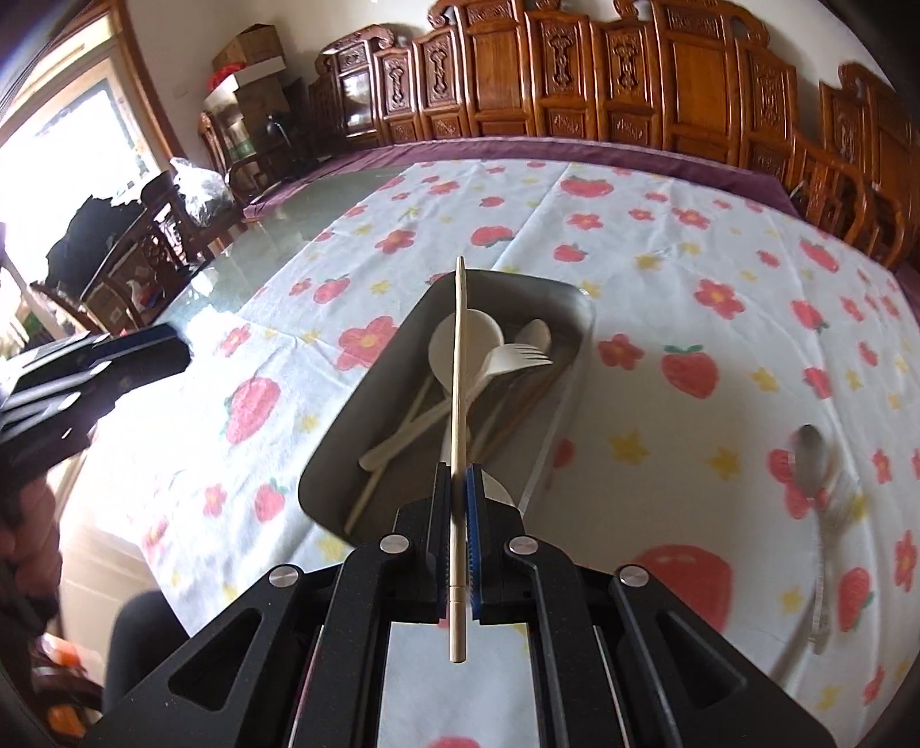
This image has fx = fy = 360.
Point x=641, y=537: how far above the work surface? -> 0 millimeters
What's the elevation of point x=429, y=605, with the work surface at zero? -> 131 millimeters
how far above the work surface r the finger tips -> 87 millimeters
